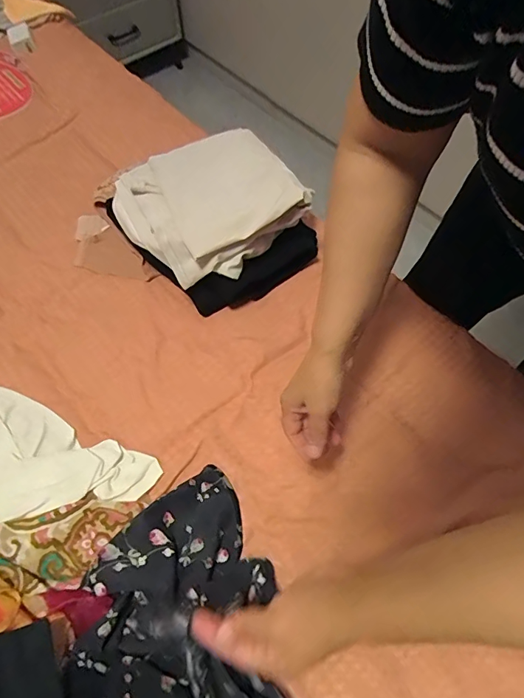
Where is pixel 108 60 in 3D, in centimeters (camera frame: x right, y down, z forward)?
(-37.1, -69.8, 106.3)

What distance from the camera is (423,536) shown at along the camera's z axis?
0.541 metres

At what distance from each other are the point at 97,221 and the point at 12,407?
0.351 meters

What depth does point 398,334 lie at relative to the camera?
26.07 inches

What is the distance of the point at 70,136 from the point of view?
0.921 m

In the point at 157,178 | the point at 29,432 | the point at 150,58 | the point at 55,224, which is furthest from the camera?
the point at 150,58

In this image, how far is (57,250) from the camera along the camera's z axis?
2.546ft

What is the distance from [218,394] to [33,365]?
29.2 cm

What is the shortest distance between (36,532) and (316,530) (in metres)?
0.332

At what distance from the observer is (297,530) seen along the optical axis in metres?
0.549

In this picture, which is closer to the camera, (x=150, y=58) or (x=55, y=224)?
(x=55, y=224)

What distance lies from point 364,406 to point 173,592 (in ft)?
1.114

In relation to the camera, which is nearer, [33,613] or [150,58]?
[33,613]

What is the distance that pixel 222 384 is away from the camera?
2.102 ft

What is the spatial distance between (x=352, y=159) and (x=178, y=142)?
2.749ft

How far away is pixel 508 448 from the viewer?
22.92 inches

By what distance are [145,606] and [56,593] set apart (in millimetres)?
101

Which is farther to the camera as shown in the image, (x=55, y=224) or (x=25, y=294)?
(x=55, y=224)

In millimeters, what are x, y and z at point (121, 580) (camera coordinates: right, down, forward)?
(-157, 259, 491)

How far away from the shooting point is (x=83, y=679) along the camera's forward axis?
455 mm

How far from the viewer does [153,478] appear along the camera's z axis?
1.914ft

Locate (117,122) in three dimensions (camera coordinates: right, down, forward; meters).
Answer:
(-0.326, -0.511, 0.992)

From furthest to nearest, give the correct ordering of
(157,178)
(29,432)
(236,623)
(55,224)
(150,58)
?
(150,58), (55,224), (157,178), (29,432), (236,623)
